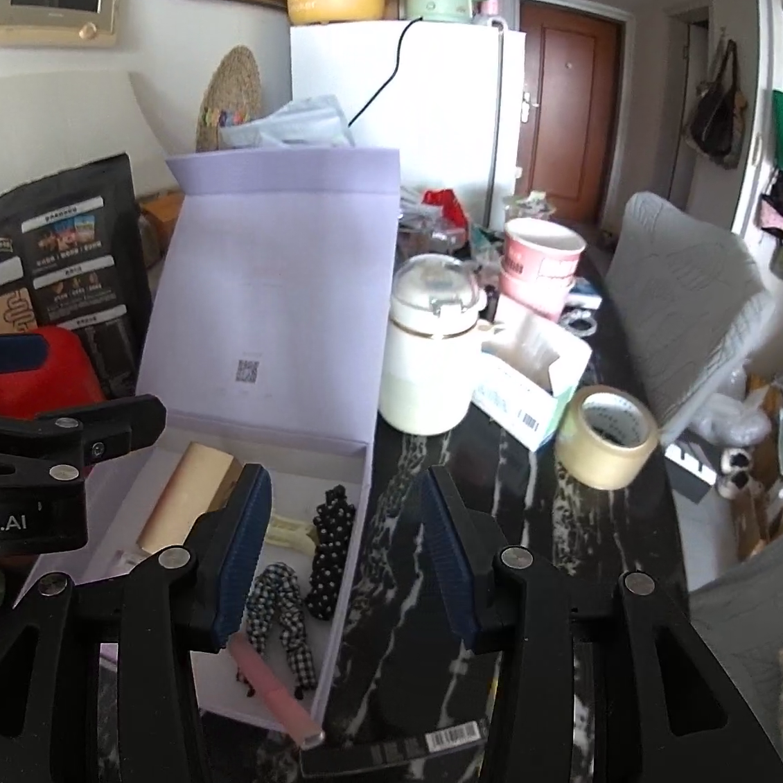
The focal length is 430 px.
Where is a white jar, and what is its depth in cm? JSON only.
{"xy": [432, 338], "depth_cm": 34.2}
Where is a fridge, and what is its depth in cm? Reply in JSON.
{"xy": [448, 110], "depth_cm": 75.4}
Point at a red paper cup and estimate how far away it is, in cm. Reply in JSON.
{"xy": [540, 247], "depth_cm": 36.9}
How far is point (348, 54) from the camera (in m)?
0.732
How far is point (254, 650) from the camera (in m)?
0.219
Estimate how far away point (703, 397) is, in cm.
37.2
